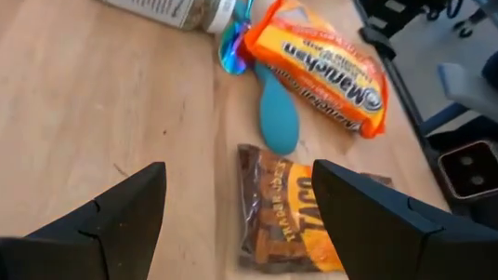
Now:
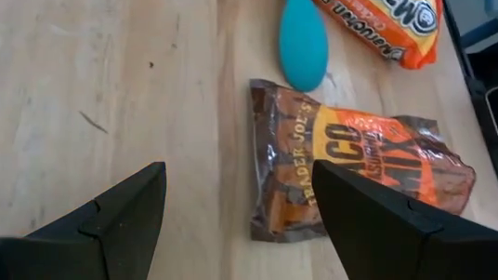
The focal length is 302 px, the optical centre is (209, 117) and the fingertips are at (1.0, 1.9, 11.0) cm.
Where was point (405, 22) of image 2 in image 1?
[357, 103]
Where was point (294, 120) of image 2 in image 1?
[272, 174]
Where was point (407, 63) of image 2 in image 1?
[364, 134]
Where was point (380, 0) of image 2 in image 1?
[335, 87]
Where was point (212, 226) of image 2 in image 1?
[209, 255]
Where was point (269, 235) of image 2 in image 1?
[256, 264]
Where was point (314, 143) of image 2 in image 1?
[289, 192]
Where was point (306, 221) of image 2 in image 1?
[287, 255]
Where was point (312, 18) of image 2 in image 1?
[284, 99]
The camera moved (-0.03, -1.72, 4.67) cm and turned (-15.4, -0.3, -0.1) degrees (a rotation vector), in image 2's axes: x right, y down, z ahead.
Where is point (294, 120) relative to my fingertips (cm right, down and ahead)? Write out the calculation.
Same point in image 1: (272, 174)
Lens distortion: small
With the camera's turn undone = (272, 174) rotated by (15.4, 0.3, 0.1) degrees = (273, 92)
Parallax in y = 92 - 120 = -28 px
Pixels from centre = 92 - 117 = -25 px
Depth = (focal length · move down - pixels from centre · move ahead) / parallax = (302 · (-1.72) - (-25) · 4.67) / (-28) = (-519.44 - (-116.75)) / (-28) = -402.69 / (-28) = 14.4 cm
Right of the camera = (x - centre x) · depth / focal length = (294 - 209) · 14.4 / 302 = 4.1 cm
Down from the camera = (y - centre y) · depth / focal length = (120 - 117) · 14.4 / 302 = 0.1 cm
Offset = (right, down, depth) - fingertips = (4.1, 0.1, 14.4) - (1.0, 1.9, 11.0) = (3.1, -1.8, 3.4) cm
Between the fingers? no
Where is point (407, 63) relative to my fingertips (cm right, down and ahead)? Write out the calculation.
Same point in image 1: (364, 134)
Lens distortion: small
With the camera's turn undone = (364, 134) rotated by (15.4, 0.3, 0.1) degrees = (369, 52)
Parallax in x = 369 - 407 = -38 px
Pixels from centre = 369 - 209 = 160 px
Depth = (focal length · move right - pixels from centre · move ahead) / parallax = (302 · (-0.03) - 160 · 4.67) / (-38) = (-9.06 - 747.2) / (-38) = -756.26 / (-38) = 19.9 cm
Right of the camera ≈ 13.2 cm
Down from the camera ≈ -3.6 cm
Offset = (right, down, depth) - fingertips = (13.2, -3.6, 19.9) - (1.0, 1.9, 11.0) = (12.2, -5.5, 8.9) cm
Between the fingers? no
